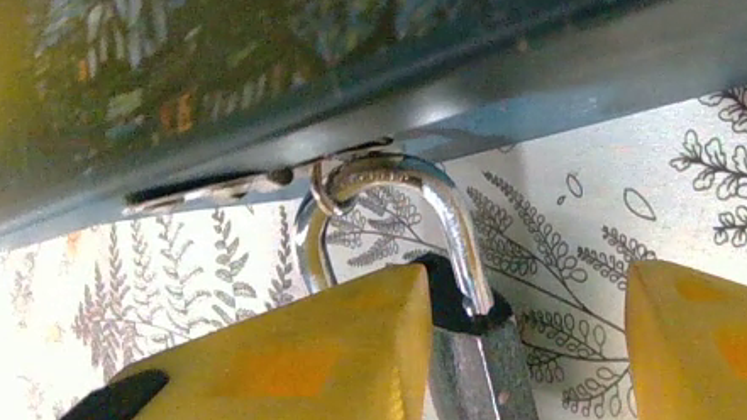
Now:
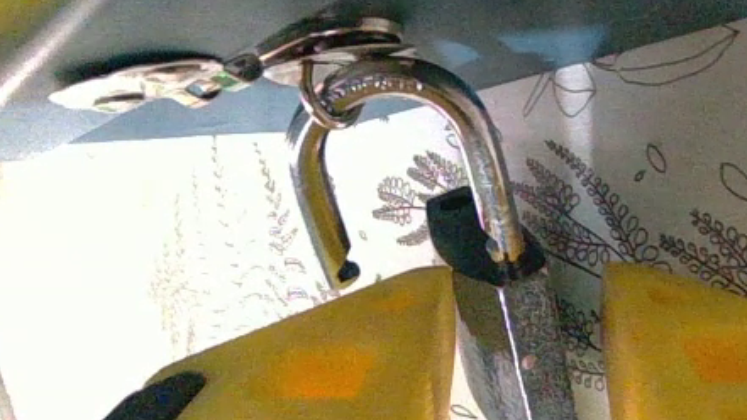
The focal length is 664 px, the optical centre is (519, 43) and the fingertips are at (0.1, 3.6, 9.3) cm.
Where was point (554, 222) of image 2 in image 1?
[491, 240]
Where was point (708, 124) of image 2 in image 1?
[614, 158]
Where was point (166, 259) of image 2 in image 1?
[100, 293]
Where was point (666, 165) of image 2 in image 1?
[582, 190]
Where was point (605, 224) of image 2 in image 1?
[533, 240]
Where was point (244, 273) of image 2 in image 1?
[190, 301]
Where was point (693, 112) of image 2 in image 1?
[603, 149]
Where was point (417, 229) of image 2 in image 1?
[368, 251]
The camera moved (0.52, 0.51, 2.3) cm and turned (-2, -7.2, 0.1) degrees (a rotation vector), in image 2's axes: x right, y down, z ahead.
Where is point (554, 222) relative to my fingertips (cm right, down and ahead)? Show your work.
Same point in image 1: (491, 240)
Lens distortion: small
Corrected for the turn = (491, 240) rotated by (2, 7.2, -0.1) degrees = (575, 215)
Parallax in x = 575 - 554 = 21 px
Pixels from centre = 575 - 519 = 56 px
Depth = (focal length * move right - pixels from centre * move ahead) / parallax = (664 * 0.52 - 56 * 2.3) / 21 = (345.28 - 128.8) / 21 = 216.48 / 21 = 10.3 cm
Right of the camera = (x - centre x) * depth / focal length = (554 - 519) * 10.3 / 664 = 0.5 cm
Down from the camera = (y - centre y) * depth / focal length = (222 - 43) * 10.3 / 664 = 2.8 cm
From the fingertips = (right, down, depth) - fingertips = (0.5, 2.8, 10.3) - (0.1, 3.6, 9.3) = (0.4, -0.8, 1.0) cm
Between the fingers? maybe
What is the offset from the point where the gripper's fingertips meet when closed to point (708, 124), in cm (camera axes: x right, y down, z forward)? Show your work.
Same point in image 1: (614, 158)
Lens distortion: small
Corrected for the turn = (614, 158) rotated by (2, 7.2, -0.1) degrees = (701, 137)
Parallax in y = 137 - 124 = 13 px
Pixels from centre = 137 - 43 = 94 px
Depth = (focal length * move down - pixels from centre * move ahead) / parallax = (664 * 0.51 - 94 * 2.3) / 13 = (338.64 - 216.2) / 13 = 122.44 / 13 = 9.4 cm
Right of the camera = (x - centre x) * depth / focal length = (708 - 519) * 9.4 / 664 = 2.7 cm
Down from the camera = (y - centre y) * depth / focal length = (124 - 43) * 9.4 / 664 = 1.1 cm
From the fingertips = (right, down, depth) - fingertips = (2.7, 1.1, 9.4) - (0.1, 3.6, 9.3) = (2.6, -2.5, 0.1) cm
Between the fingers? no
